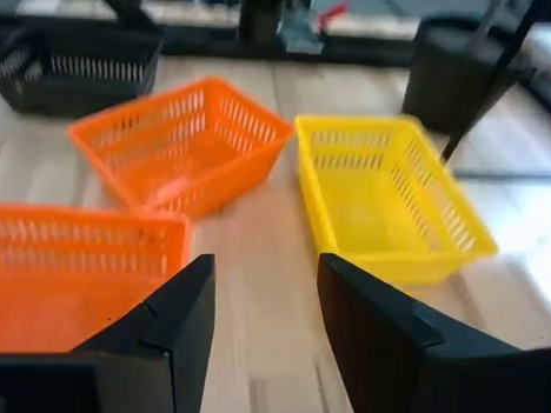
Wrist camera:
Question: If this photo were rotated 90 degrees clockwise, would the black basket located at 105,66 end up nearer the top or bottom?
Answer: top

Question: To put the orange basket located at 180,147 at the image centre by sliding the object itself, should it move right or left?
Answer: right

